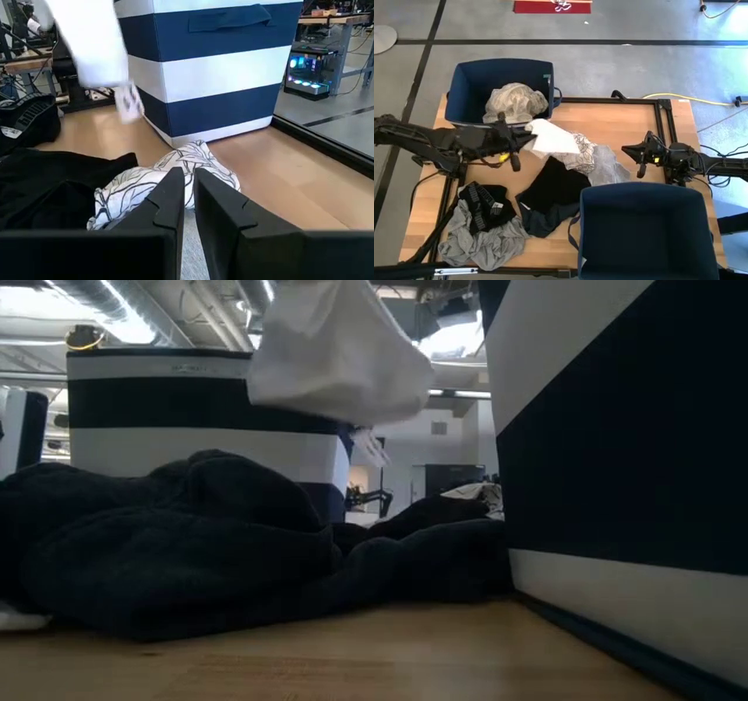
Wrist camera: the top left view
the spot at pixel [309, 214] distance from viewpoint: 31.3cm
the spot at pixel [323, 116]/the spot at pixel [268, 13] closer to camera: the spot at pixel [268, 13]
more remote of the spot at pixel [148, 123] and the spot at pixel [327, 116]: the spot at pixel [327, 116]
the spot at pixel [259, 138] camera range: 50.0cm
dist the spot at pixel [148, 123] to the spot at pixel [33, 201]: 35.2cm
the spot at pixel [33, 201] distance from viewpoint: 26.6cm
